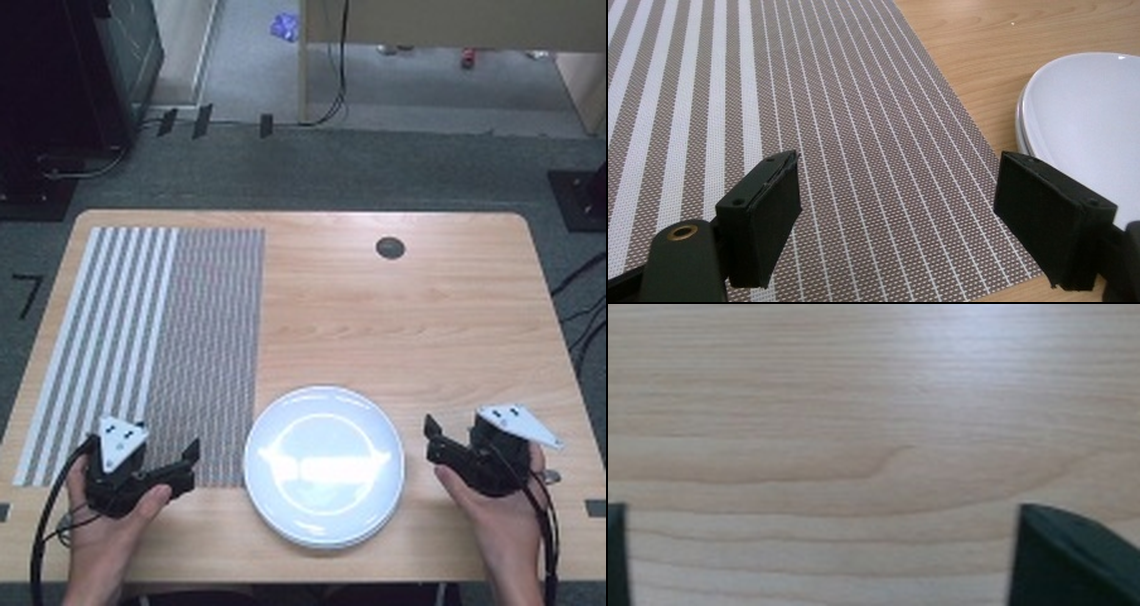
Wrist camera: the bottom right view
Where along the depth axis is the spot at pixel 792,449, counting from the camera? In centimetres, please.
19.3
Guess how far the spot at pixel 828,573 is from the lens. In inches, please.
6.5
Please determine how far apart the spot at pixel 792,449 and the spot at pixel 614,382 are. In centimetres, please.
7.8
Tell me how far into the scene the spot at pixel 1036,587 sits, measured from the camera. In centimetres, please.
9.5
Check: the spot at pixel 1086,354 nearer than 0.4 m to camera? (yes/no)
Yes.
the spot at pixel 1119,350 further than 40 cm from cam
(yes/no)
No.
